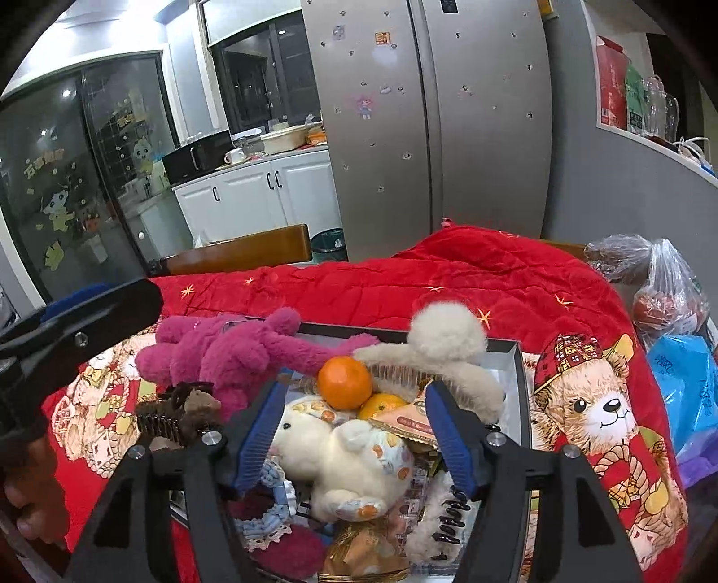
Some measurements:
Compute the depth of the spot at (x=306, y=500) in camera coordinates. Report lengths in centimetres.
15.1 centimeters
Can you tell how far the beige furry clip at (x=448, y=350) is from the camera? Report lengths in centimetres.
17.0 centimeters
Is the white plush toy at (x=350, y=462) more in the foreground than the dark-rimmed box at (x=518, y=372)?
yes
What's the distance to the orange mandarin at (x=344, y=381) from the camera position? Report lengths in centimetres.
18.2 centimeters
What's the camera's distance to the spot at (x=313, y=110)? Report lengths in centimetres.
151.5 centimeters
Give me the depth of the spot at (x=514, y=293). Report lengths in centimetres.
28.9 centimeters
